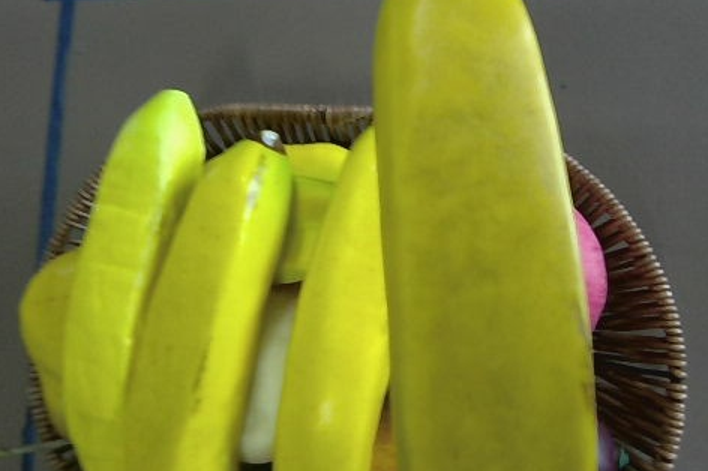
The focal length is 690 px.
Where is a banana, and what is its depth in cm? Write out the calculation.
Position in the image: (491, 392)
Edge pixels: (383, 238), (573, 227)
Size in pixels = √((573 − 383)² + (238 − 227)²) = 190 px
True size ≈ 3.0 cm
Distance from the camera = focal length × true size / size in pixels = 690 × 3.0 / 190 = 10.9 cm
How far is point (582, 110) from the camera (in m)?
0.350
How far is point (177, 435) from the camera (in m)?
0.250
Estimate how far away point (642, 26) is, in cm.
34.9
